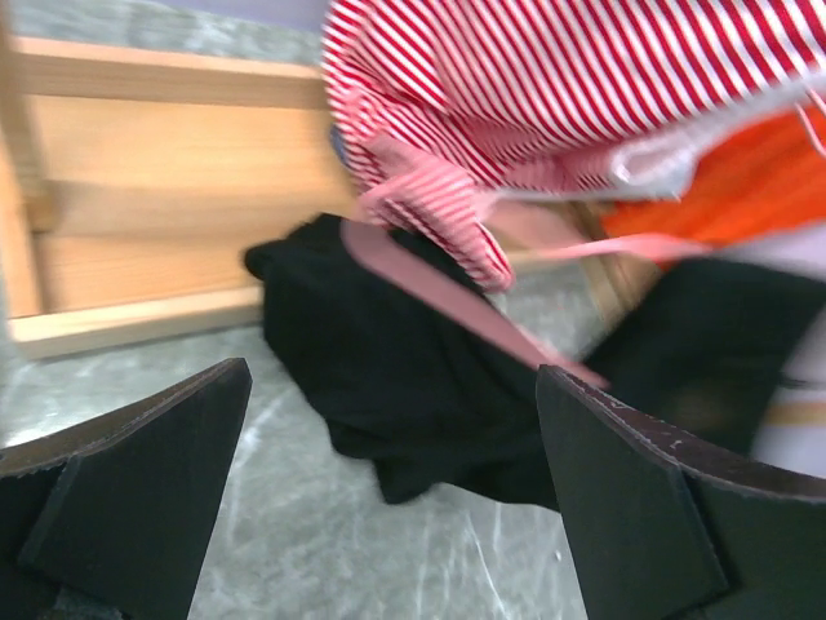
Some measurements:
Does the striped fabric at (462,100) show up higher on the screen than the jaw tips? Yes.
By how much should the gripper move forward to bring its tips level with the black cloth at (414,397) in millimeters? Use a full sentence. The black cloth at (414,397) lies ahead of the gripper tips, along the gripper axis, by 149 millimeters.
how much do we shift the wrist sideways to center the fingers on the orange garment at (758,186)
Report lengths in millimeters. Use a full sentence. Seen from the wrist camera, the orange garment at (758,186) is offset from the fingertips by 308 millimeters to the right.
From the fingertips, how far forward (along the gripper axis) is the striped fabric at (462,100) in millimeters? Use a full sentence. The fingertips would draw level with the striped fabric at (462,100) after a forward move of 313 millimeters.
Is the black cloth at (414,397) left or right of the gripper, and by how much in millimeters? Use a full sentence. Measured left/right from the fingertips, the black cloth at (414,397) sits 7 millimeters to the right.
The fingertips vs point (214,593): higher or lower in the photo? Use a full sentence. In the photo, the fingertips appear higher than point (214,593).
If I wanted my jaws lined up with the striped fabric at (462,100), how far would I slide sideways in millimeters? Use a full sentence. Measured sideways from the fingers, the position of the striped fabric at (462,100) is 44 millimeters to the right.
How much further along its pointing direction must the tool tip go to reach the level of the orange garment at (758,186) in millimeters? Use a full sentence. The forward distance from the fingertips along the approach axis to the orange garment at (758,186) is 289 millimeters.
